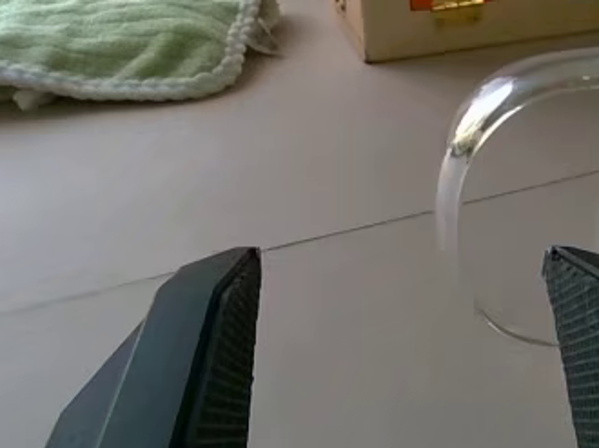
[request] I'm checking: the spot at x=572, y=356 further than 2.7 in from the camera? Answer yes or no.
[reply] Yes
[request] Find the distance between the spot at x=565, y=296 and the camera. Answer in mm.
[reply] About 96 mm.
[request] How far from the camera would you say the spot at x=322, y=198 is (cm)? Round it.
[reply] Roughly 27 cm from the viewpoint.
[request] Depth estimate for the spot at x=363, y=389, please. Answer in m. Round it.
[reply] 0.19 m.
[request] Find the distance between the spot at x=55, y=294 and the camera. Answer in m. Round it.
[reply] 0.24 m from the camera.
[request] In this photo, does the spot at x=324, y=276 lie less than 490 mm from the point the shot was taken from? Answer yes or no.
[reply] Yes
